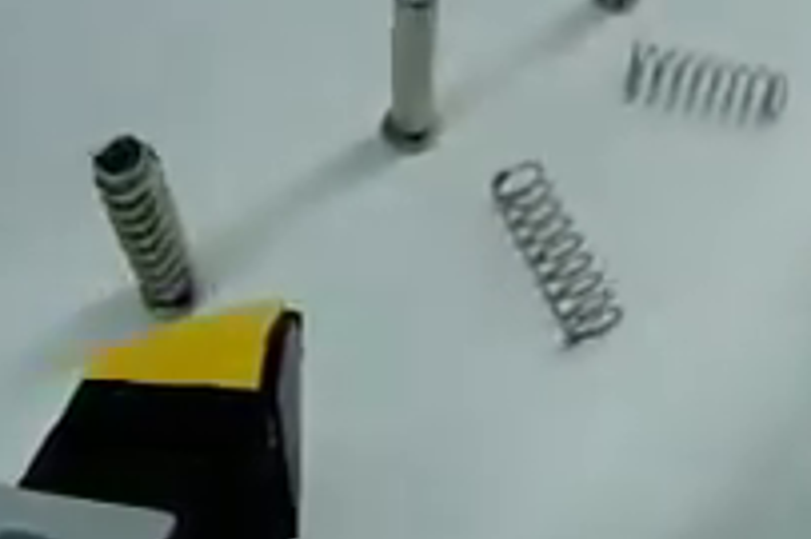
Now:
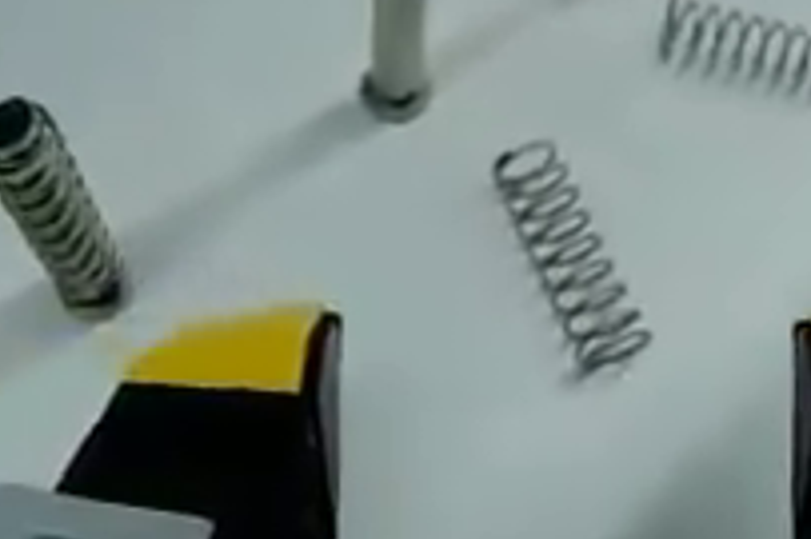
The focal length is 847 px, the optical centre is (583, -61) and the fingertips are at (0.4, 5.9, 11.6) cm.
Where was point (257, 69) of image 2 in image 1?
[279, 115]
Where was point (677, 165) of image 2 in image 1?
[647, 181]
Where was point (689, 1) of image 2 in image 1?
[650, 47]
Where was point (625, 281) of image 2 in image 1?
[600, 270]
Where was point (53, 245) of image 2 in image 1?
[146, 255]
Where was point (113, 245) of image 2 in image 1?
[190, 256]
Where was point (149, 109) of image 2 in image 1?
[200, 145]
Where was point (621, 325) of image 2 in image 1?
[599, 305]
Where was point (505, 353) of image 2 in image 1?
[503, 334]
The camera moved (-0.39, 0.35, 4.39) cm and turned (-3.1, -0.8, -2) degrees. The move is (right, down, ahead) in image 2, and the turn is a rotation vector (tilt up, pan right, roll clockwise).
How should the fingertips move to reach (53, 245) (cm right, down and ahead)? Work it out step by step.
In image 1: (146, 255)
Lens distortion: too large to triangulate
Estimated depth ≈ 12.2 cm
Right of the camera ≈ -9.4 cm
Down from the camera ≈ 5.4 cm
From the fingertips = (right, down, depth) - fingertips = (-9.4, 5.4, 12.2) - (0.4, 5.9, 11.6) = (-9.8, -0.5, 0.6) cm
Between the fingers? no
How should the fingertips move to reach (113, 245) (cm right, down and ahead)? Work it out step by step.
In image 1: (190, 256)
Lens distortion: too large to triangulate
Estimated depth ≈ 14.4 cm
Right of the camera ≈ -9.5 cm
Down from the camera ≈ 6.2 cm
From the fingertips = (right, down, depth) - fingertips = (-9.5, 6.2, 14.4) - (0.4, 5.9, 11.6) = (-9.9, 0.3, 2.8) cm
Between the fingers? no
